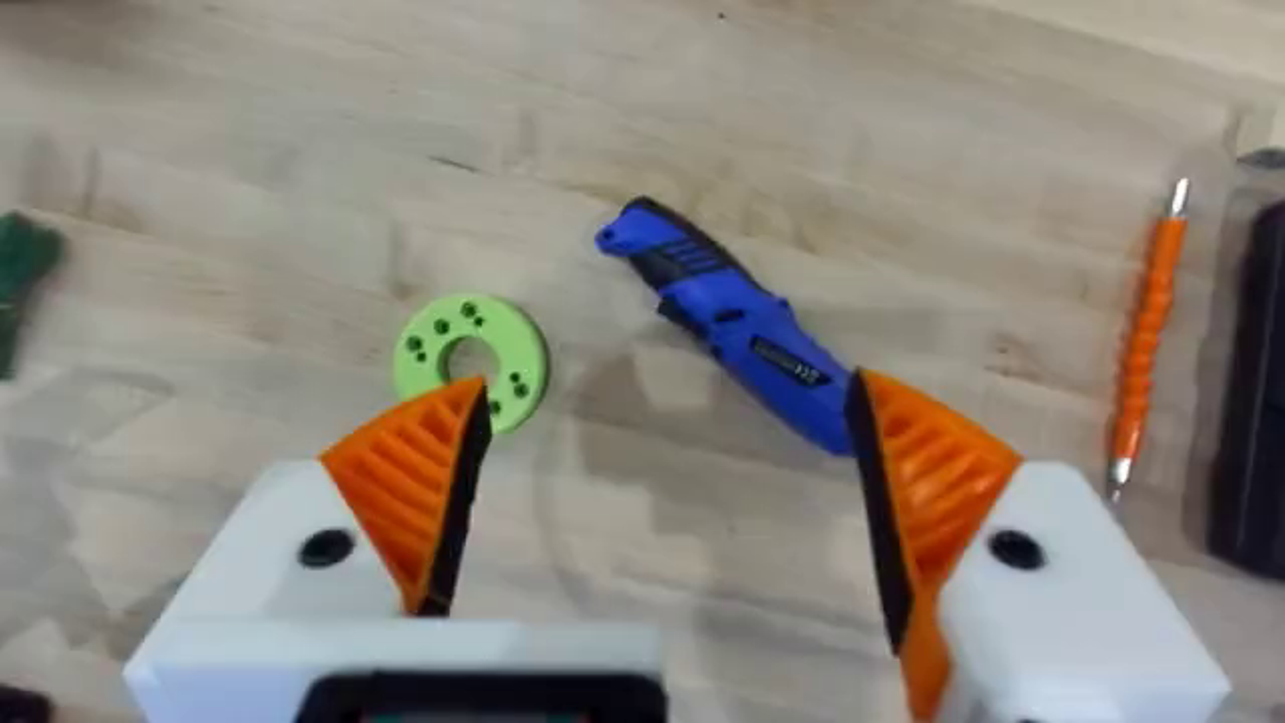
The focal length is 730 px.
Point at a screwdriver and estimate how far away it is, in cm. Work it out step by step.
Pixel: (1171, 229)
Edges: (1110, 498), (1180, 182)
Apparent size = √((1180 − 1110)² + (498 − 182)²) = 324 px
Physical size ≈ 20.7 cm
Depth = focal length × physical size ÷ apparent size = 730 × 20.7 ÷ 324 = 46.6 cm
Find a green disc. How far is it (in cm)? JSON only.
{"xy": [462, 318], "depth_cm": 43.8}
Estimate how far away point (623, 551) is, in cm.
46.1
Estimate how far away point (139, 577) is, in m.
0.45
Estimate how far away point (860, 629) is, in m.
0.46
